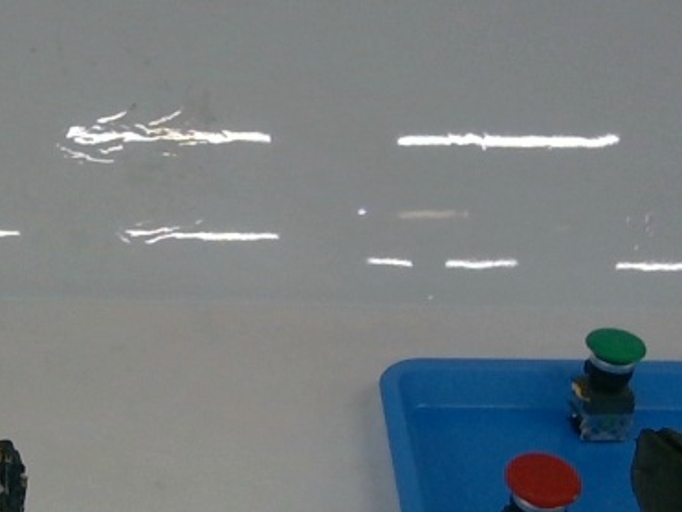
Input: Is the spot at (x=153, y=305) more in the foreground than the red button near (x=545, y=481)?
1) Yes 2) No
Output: 2) No
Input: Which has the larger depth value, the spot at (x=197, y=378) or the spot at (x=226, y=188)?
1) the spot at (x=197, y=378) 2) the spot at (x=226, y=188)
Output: 2) the spot at (x=226, y=188)
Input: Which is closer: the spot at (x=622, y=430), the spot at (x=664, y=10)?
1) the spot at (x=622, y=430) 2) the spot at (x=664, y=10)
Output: 1) the spot at (x=622, y=430)
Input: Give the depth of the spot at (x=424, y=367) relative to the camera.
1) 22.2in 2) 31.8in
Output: 1) 22.2in
